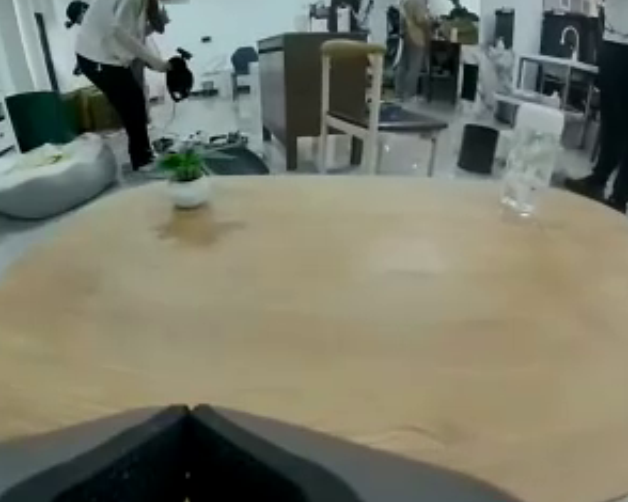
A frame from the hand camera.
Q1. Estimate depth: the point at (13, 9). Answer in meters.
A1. around 2.26 m

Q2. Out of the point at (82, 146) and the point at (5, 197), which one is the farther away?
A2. the point at (82, 146)

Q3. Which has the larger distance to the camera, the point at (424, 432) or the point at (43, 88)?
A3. the point at (43, 88)

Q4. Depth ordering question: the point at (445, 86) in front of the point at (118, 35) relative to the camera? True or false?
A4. false

